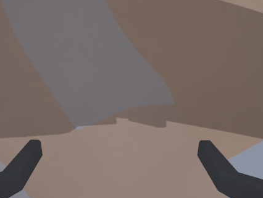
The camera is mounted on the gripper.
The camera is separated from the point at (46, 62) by 10.7 centimeters.
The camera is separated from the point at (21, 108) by 11.2 centimeters.
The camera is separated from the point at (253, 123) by 13.7 centimeters.
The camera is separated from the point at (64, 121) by 11.8 centimeters.
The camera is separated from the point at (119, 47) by 11.0 centimeters.
